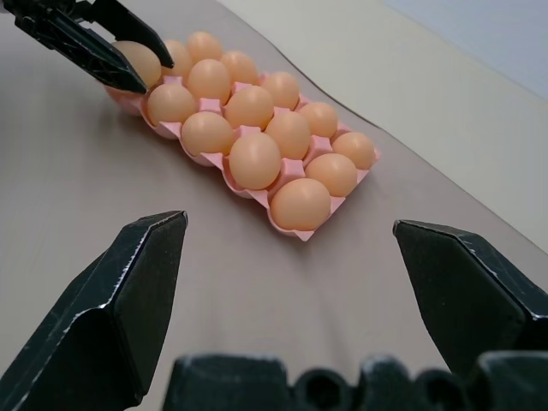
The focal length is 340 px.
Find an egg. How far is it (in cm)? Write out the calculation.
Location: (255, 157)
Endpoints: (254, 133), (254, 189)
Span in the image = 189 − 133 = 56 px
Physical span ≈ 4.3 cm
Distance = focal length × physical span ÷ span in the image = 340 × 4.3 ÷ 56 = 26.1 cm
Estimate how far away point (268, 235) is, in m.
0.264
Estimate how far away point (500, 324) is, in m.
0.062
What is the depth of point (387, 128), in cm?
39.4
